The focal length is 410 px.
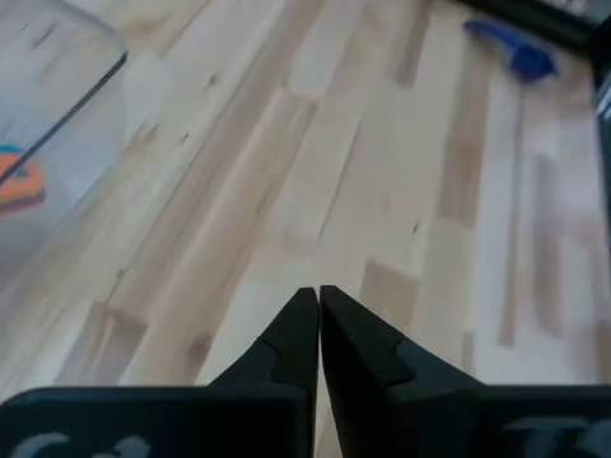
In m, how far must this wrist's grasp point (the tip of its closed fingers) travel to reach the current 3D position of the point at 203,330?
0.189

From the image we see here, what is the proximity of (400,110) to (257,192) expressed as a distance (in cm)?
19.6

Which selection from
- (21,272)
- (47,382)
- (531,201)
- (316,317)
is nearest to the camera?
(316,317)

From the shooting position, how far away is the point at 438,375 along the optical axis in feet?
0.202

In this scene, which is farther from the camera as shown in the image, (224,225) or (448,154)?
(448,154)

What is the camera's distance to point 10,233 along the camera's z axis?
10.69 inches

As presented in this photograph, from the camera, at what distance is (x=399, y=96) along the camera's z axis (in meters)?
0.453

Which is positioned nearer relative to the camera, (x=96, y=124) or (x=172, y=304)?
(x=172, y=304)

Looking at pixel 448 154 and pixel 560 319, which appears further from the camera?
pixel 448 154

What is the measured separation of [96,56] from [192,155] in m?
0.141

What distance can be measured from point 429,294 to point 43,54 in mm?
396

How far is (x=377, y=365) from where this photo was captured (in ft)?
0.215

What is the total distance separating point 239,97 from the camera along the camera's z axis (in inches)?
15.38

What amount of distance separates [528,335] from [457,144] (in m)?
0.200

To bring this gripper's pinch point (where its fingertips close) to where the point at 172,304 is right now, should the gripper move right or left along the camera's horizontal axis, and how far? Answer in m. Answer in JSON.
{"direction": "left", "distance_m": 0.095}

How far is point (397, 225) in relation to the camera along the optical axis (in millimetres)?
366

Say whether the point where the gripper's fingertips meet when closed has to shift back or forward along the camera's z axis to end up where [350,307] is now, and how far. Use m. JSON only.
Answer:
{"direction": "back", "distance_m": 0.019}

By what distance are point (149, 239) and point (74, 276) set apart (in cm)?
5.6

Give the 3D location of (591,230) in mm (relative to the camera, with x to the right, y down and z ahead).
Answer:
(286, 2, 430)

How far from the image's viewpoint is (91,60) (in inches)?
14.34

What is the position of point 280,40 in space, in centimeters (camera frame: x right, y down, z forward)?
(-2.8, -20.6, 44.9)

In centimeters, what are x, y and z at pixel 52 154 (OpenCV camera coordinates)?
(-19.8, -5.8, 30.9)

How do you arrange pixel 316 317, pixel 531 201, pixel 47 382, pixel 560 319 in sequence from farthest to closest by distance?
1. pixel 531 201
2. pixel 560 319
3. pixel 47 382
4. pixel 316 317

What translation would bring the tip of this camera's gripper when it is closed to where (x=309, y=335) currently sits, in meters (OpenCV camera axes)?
(-0.002, -0.001, -0.034)

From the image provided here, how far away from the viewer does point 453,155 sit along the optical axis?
1.411 ft

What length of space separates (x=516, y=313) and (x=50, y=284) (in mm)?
360

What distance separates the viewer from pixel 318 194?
1.181ft
